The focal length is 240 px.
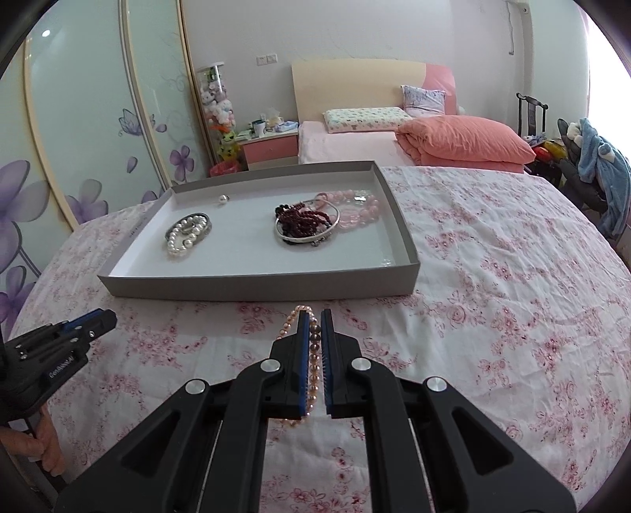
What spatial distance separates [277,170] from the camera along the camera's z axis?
0.331 metres

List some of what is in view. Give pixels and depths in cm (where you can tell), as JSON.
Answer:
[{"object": "pink pearl bracelet", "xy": [314, 361]}, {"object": "orange quilt", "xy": [465, 141], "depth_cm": 87.8}, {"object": "tray", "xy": [256, 285], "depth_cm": 17.9}, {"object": "nightstand", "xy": [270, 147], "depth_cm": 178.1}]

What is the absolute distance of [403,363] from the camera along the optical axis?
14.5cm

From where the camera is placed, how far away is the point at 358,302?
18.7 centimetres

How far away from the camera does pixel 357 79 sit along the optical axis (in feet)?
5.383

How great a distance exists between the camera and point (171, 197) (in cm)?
34.5

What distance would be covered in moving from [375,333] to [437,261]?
0.098 meters

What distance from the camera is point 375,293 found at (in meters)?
0.181

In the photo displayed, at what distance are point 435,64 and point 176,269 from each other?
8.306 feet

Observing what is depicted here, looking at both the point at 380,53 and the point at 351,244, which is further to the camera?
the point at 380,53

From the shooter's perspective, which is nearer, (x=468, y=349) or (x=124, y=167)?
(x=468, y=349)

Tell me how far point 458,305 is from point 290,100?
7.211ft

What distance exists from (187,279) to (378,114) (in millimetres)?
1902

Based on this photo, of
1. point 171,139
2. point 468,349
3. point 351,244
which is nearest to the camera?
point 468,349

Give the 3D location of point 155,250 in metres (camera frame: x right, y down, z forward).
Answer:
(-0.209, -0.007, 0.271)

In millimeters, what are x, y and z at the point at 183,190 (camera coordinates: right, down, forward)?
(-217, -108, 348)

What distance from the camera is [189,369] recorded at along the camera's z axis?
0.154 metres

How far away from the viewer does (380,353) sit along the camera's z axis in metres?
0.153
